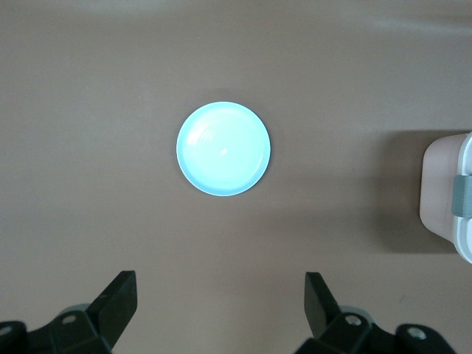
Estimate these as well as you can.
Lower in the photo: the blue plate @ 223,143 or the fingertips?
The fingertips.
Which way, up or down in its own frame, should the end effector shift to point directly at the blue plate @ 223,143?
Up.
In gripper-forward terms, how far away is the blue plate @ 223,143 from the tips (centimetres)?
42.4 cm.
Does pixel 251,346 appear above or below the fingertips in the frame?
Below.
